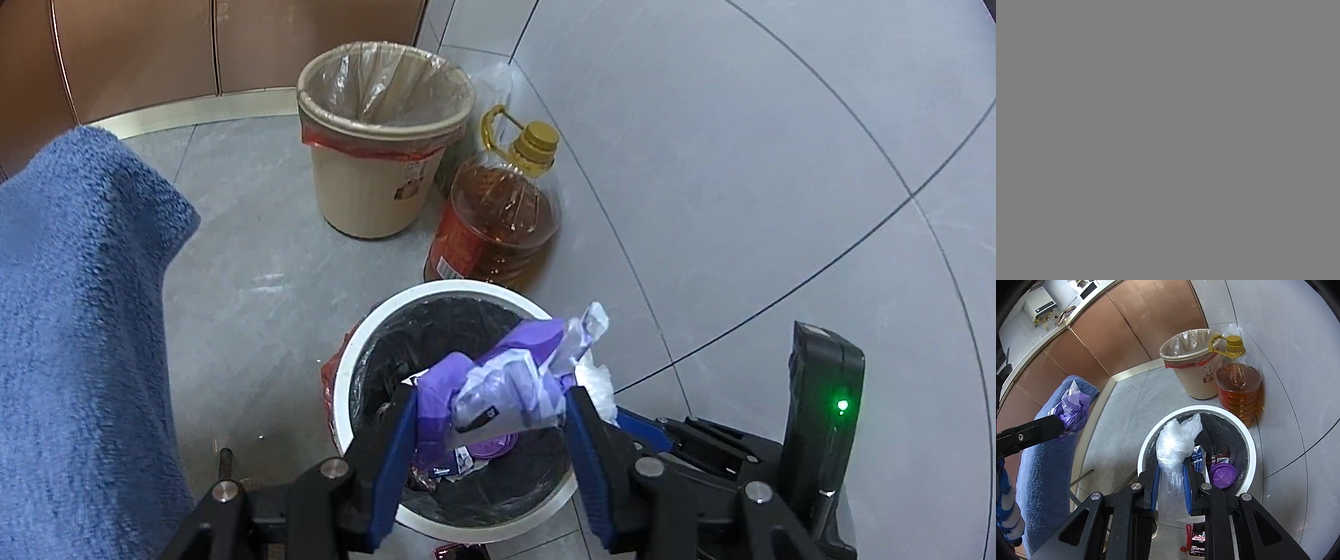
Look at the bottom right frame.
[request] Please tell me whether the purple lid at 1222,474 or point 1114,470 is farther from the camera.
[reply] point 1114,470
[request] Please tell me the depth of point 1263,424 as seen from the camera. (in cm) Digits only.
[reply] 38.1
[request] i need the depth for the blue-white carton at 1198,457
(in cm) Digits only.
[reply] 35.3
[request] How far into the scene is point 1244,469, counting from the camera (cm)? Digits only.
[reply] 21.9
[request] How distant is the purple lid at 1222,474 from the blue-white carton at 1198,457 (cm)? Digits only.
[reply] 9.2
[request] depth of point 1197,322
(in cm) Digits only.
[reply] 58.9
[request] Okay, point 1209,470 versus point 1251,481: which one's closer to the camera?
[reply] point 1251,481
